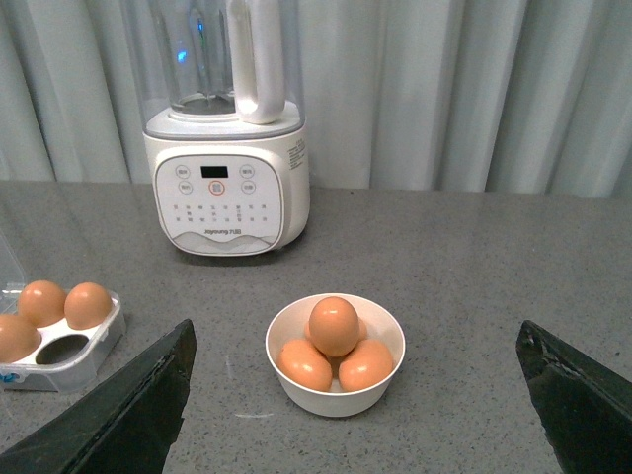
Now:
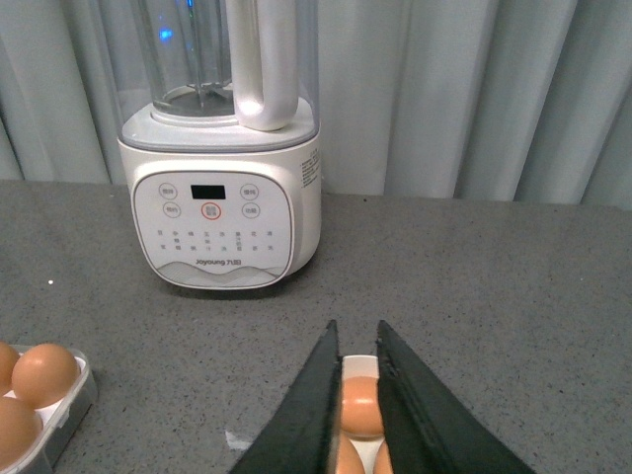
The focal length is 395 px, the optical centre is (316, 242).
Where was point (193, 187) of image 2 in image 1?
[202, 167]
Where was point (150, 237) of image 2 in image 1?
[168, 211]
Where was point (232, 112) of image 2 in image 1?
[233, 110]
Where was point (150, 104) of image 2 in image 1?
[168, 107]
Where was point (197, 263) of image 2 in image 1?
[206, 232]
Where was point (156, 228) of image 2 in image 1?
[173, 203]
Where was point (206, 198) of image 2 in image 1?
[213, 177]
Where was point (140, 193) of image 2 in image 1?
[160, 174]
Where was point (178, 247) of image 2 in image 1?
[190, 219]
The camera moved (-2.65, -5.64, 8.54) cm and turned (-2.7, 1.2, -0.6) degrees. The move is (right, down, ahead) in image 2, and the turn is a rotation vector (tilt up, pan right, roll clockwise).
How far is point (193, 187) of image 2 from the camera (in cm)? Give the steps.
In image 1: (202, 167)
Lens distortion: small
Without the rotation = (202, 167) rotated by (2.7, -1.2, 0.6) degrees = (193, 146)
Shift in y = 146 - 187 = -41 px
Pixels from centre = 146 - 242 = -96 px
Depth = (focal length * move down - pixels from centre * move ahead) / shift = (395 * (-5.64) - (-96) * 8.54) / (-41) = (-2227.8 - (-819.84)) / (-41) = -1407.96 / (-41) = 34.3 cm
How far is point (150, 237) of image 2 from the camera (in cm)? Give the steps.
In image 1: (168, 211)
Lens distortion: small
Without the rotation = (168, 211) rotated by (2.7, -1.2, 0.6) degrees = (158, 190)
Shift in y = 190 - 237 = -47 px
Pixels from centre = 190 - 242 = -52 px
Depth = (focal length * move down - pixels from centre * move ahead) / shift = (395 * (-5.64) - (-52) * 8.54) / (-47) = (-2227.8 - (-444.08)) / (-47) = -1783.72 / (-47) = 38.0 cm
